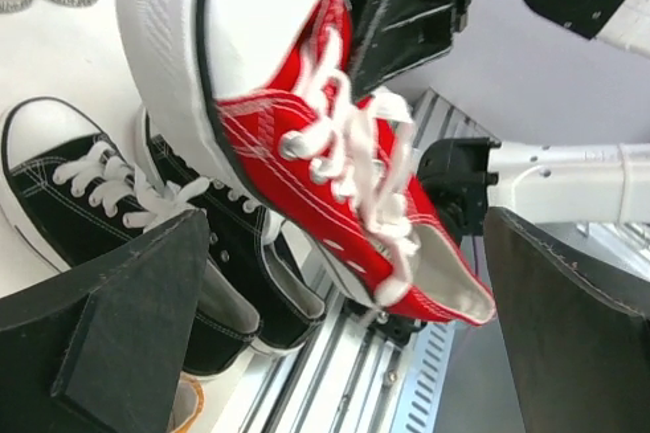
Weighing the red shoe at (234, 23) against the black shoe at (249, 248), the one closer to the hand is the red shoe.
